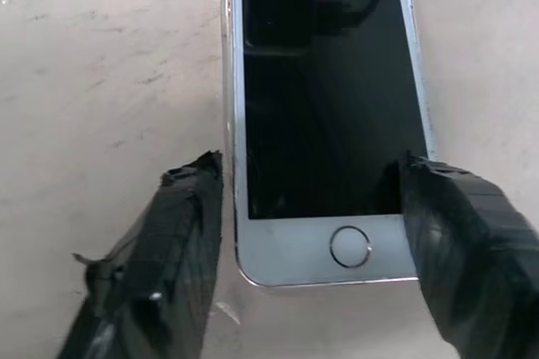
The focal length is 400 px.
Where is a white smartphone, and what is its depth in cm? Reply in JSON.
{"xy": [330, 210], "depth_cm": 10.0}
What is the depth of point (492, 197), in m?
0.071
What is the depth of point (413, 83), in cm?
11.7
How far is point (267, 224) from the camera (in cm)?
9.8
